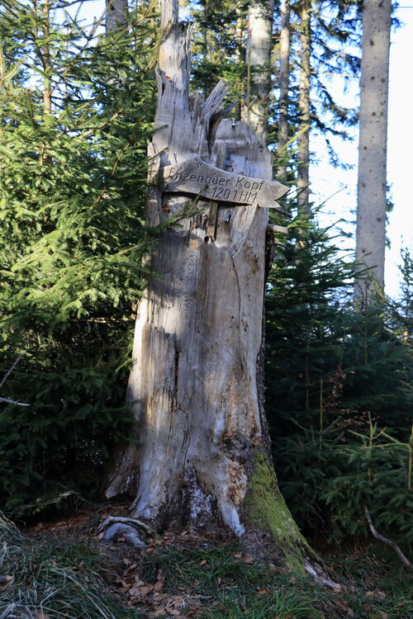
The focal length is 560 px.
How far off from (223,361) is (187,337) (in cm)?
39

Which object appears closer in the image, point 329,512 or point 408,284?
point 329,512

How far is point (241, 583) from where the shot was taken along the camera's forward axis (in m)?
3.93

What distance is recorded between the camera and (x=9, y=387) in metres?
4.76

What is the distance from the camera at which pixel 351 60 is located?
53.2ft

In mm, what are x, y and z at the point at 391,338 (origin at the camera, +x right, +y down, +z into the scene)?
(2589, 409, 7812)

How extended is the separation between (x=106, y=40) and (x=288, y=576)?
16.1 feet

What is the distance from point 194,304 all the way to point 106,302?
936 millimetres

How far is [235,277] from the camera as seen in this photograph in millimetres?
5129

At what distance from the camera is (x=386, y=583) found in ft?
15.3

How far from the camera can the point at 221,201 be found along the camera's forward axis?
5176 millimetres

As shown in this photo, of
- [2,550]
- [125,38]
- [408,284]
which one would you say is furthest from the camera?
[408,284]

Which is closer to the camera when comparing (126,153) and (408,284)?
(126,153)

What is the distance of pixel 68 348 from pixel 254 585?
8.65 ft

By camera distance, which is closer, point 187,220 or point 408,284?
point 187,220

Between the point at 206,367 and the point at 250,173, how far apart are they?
1.89 metres

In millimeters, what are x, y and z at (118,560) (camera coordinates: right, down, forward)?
(-618, 1767, 3932)

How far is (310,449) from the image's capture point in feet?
18.1

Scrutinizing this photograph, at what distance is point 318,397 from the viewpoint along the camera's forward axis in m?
6.30

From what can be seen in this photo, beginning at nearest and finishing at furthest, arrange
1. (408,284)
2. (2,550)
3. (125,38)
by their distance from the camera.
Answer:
(2,550) → (125,38) → (408,284)

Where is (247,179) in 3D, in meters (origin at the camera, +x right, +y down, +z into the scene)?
(0.38, -1.20, 5.14)

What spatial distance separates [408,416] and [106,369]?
3537 millimetres

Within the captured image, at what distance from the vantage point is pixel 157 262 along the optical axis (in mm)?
5129
